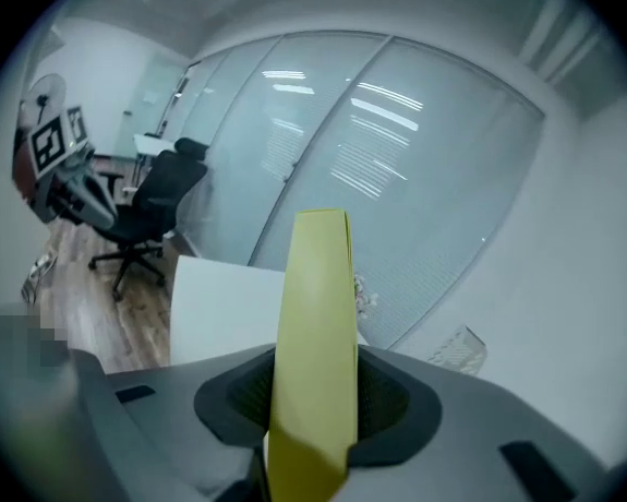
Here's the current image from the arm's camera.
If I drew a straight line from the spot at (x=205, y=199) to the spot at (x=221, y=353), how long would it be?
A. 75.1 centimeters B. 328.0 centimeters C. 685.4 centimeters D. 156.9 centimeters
D
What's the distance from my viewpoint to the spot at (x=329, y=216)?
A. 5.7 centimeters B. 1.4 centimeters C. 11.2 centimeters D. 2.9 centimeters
C
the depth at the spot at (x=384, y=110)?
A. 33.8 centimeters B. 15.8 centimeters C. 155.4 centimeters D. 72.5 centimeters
D
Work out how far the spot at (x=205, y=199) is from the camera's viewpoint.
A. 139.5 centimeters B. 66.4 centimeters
A
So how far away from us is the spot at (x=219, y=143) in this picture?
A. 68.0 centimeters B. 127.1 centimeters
B
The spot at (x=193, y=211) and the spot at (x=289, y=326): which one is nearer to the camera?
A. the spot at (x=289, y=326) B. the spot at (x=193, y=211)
A
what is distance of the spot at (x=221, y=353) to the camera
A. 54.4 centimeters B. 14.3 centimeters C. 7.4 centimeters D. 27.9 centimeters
D
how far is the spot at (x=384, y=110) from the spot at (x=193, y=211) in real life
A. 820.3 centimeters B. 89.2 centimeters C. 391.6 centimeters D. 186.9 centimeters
D
